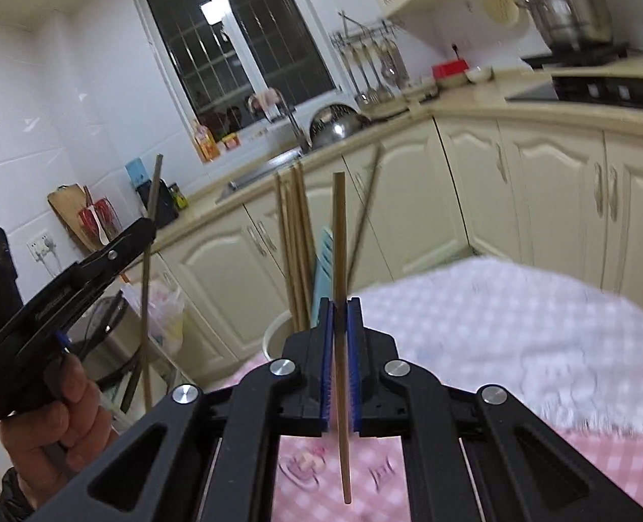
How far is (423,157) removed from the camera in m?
1.222

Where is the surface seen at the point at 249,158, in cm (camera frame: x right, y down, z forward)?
(-41.1, -56.7, 166.0)

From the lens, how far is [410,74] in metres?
1.573

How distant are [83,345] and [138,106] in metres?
1.337

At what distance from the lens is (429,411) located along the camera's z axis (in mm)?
66

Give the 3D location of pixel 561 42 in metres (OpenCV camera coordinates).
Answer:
(0.689, -0.611, 0.526)

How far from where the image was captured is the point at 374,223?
1309 mm

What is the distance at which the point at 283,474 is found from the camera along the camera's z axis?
10.49 inches

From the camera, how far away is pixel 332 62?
153.6 centimetres

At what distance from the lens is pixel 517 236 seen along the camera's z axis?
100.4 centimetres

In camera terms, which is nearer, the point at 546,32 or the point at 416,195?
the point at 546,32

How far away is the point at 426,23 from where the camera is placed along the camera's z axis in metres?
1.426

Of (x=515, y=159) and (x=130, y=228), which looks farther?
(x=515, y=159)

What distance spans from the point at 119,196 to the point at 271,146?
91.2cm

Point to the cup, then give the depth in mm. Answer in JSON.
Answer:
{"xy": [277, 332], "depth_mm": 304}

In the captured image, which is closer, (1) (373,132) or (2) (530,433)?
(2) (530,433)

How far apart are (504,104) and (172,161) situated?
1.622 meters

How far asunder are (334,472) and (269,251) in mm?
1076
